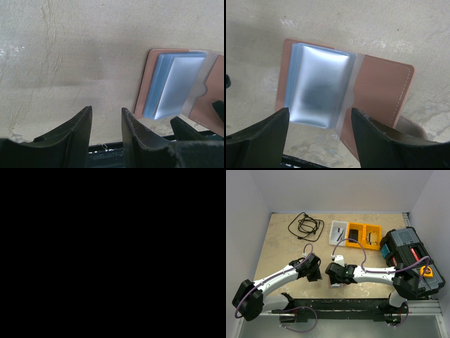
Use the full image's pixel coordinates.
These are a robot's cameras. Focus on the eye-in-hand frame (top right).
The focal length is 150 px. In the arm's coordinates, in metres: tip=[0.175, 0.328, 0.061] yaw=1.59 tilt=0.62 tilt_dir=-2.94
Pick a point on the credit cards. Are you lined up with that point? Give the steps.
Credit cards: pixel (321, 84)
Spot straight below the gripper: (323, 102)
Gap right in the picture ≈ -0.004 m
Gap up in the picture ≈ 0.023 m
Picture right, in the arm's axes = (cos(yaw), sin(yaw)) = (cos(1.59), sin(1.59)) = (-0.019, 1.000)
Picture up, in the arm's axes = (-sin(yaw), cos(yaw)) = (-1.000, -0.019)
Move = gap right * picture right + gap up * picture up = -0.004 * (-0.019, 1.000) + 0.023 * (-1.000, -0.019) = (-0.023, -0.004) m
New position = tip + move = (0.175, 0.328) + (-0.023, -0.004) = (0.152, 0.324) m
Length of the move = sqrt((-0.023)^2 + (-0.004)^2) = 0.023 m
Lined up (within 0.02 m)? 0.023 >= 0.02, so no
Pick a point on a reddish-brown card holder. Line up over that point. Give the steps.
Reddish-brown card holder: pixel (380, 87)
Spot straight below the gripper: (323, 102)
Gap right in the picture ≈ 0.055 m
Gap up in the picture ≈ 0.028 m
Picture right, in the arm's axes = (cos(yaw), sin(yaw)) = (cos(1.59), sin(1.59)) = (-0.019, 1.000)
Picture up, in the arm's axes = (-sin(yaw), cos(yaw)) = (-1.000, -0.019)
Move = gap right * picture right + gap up * picture up = 0.055 * (-0.019, 1.000) + 0.028 * (-1.000, -0.019) = (-0.029, 0.054) m
New position = tip + move = (0.175, 0.328) + (-0.029, 0.054) = (0.146, 0.382) m
Length of the move = sqrt((-0.029)^2 + 0.054^2) = 0.061 m
Lined up to begin with (within 0.02 m)? 0.061 >= 0.02, so no
